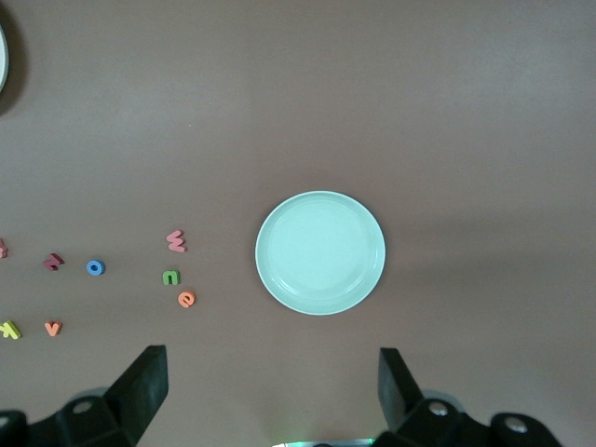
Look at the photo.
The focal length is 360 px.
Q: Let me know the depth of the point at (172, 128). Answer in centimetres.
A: 53.8
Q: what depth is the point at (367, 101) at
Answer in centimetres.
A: 52.6
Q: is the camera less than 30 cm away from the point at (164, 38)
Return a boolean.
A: False
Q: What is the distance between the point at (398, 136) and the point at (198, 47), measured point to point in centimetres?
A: 31.7
